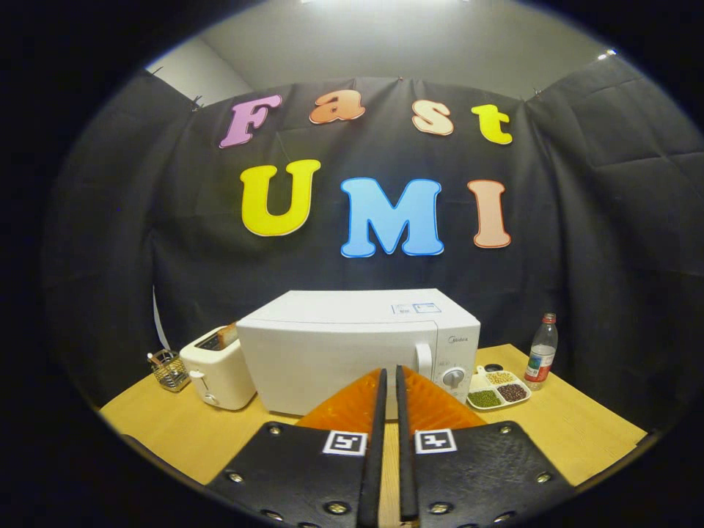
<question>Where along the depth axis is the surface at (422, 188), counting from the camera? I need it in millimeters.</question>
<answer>Estimated at 759 millimeters.</answer>
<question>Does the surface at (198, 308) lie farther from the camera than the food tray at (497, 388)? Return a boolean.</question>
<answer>True</answer>
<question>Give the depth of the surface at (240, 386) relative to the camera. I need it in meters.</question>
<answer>0.41 meters, roughly.</answer>
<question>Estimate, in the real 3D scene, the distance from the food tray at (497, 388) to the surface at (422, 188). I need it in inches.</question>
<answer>29 inches</answer>
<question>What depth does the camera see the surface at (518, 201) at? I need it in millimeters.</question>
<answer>That's 729 millimeters.</answer>
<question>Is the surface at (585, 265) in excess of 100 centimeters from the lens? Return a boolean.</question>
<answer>False</answer>
